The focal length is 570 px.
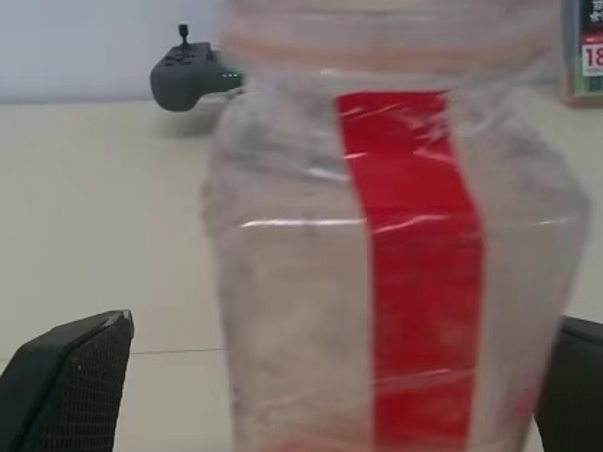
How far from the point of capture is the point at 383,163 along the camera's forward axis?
0.248ft

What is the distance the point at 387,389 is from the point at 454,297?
15 millimetres

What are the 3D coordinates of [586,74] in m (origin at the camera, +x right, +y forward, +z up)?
(0.250, 0.521, 0.133)

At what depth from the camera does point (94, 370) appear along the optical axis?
0.259ft

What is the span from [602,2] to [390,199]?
0.55 metres

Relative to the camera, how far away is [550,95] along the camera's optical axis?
56.6 centimetres

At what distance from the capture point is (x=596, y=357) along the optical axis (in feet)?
0.25

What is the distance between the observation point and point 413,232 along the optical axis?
6.6cm

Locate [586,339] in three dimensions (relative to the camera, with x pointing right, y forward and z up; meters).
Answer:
(0.040, 0.080, -0.016)

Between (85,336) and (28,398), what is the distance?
0.02 metres

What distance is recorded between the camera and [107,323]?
0.290 ft

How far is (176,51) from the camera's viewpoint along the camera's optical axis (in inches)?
19.16

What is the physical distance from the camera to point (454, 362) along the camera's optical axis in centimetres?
7.2

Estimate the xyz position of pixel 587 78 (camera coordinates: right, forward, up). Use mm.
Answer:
(252, 522, 129)

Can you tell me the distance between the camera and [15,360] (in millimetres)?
70
